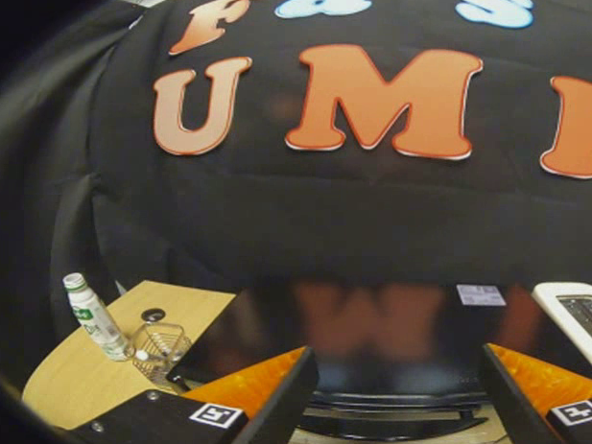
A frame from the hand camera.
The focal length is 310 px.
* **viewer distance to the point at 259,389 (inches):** 4.3
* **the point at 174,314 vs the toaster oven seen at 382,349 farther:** point at 174,314
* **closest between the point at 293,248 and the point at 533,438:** point at 533,438
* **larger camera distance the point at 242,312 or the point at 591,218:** point at 591,218
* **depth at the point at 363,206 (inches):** 24.4
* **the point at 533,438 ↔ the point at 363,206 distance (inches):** 23.0
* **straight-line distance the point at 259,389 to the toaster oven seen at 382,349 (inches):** 6.6
